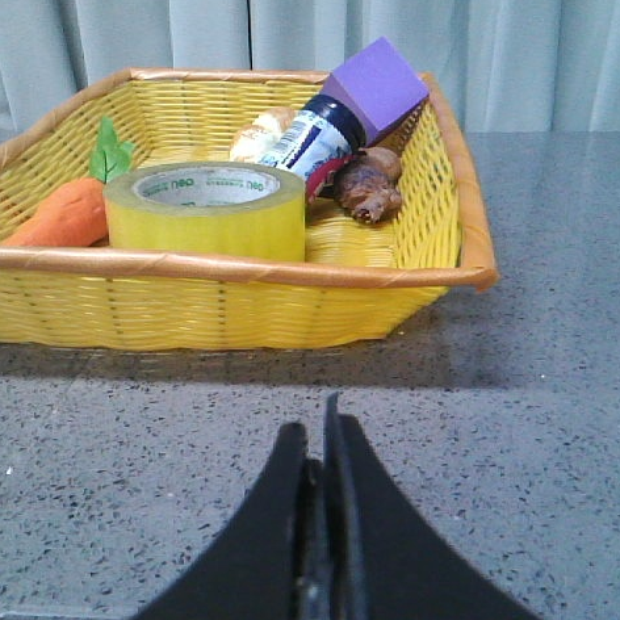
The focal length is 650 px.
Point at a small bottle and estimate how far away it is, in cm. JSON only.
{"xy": [326, 134], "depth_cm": 42.9}
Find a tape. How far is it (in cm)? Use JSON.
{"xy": [238, 209], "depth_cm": 32.1}
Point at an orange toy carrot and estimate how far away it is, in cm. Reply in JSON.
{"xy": [68, 220], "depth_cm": 37.4}
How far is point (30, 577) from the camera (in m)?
0.20
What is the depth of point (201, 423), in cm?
26.0
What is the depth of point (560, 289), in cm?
36.4
